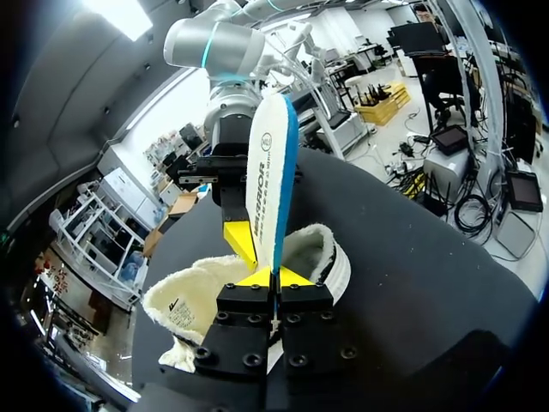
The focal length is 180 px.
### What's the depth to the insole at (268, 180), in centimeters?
10.0 cm

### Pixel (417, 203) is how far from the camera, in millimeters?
172 mm

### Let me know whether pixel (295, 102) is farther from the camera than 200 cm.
no

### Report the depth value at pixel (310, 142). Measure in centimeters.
194.6 cm

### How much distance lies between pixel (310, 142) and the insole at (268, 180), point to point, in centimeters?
199.8 cm

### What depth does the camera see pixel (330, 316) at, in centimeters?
6.4 cm

